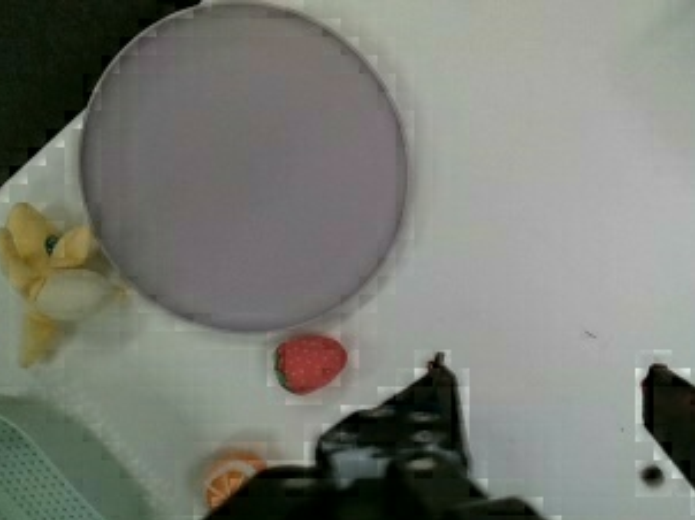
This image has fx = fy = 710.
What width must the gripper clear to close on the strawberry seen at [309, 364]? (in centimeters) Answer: Approximately 5.0 centimeters.
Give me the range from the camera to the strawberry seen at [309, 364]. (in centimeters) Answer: Approximately 48.8 centimeters.
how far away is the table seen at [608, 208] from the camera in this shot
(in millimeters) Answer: Approximately 511 millimeters.
